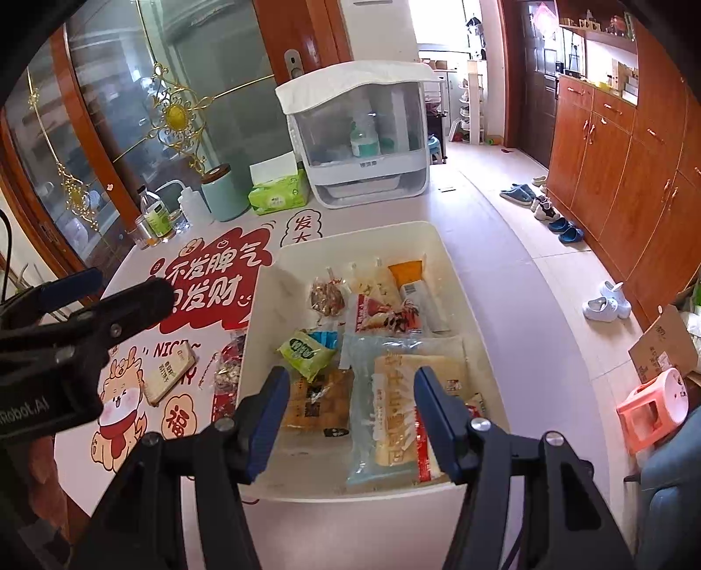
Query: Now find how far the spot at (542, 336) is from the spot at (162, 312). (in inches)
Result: Around 16.0 in, point to point.
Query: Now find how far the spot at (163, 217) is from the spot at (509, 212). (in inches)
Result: Around 77.6 in, point to point.
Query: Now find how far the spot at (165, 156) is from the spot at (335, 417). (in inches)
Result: Around 32.7 in, point to point.
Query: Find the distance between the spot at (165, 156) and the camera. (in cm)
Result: Somewhere near 57.0 cm.
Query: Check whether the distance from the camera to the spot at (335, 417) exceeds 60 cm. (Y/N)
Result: N
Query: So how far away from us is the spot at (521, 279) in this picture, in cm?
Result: About 36.6 cm from the camera.
